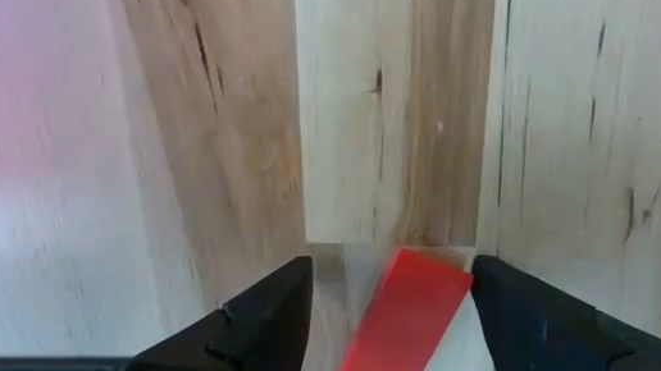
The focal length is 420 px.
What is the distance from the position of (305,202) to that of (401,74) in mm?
36

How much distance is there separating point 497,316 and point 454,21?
64mm

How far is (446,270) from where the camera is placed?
94 mm

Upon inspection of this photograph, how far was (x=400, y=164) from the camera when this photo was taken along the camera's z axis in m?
0.093

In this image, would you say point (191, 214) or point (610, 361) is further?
point (191, 214)

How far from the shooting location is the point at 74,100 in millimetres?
102

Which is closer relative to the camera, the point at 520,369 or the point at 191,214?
the point at 520,369

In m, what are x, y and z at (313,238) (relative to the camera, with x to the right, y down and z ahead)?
(-0.004, 0.013, 0.102)

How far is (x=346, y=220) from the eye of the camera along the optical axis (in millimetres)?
99

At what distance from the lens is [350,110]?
0.300 feet

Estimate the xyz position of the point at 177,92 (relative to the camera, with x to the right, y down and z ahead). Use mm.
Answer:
(-34, -21, 97)

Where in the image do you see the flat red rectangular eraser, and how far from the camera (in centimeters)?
[402, 324], 9.9 centimeters

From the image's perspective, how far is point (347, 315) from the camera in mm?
106

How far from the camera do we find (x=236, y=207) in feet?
0.337

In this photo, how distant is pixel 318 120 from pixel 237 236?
36 millimetres

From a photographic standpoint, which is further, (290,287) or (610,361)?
(290,287)

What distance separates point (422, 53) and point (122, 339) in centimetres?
11.2

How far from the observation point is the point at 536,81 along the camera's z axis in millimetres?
83
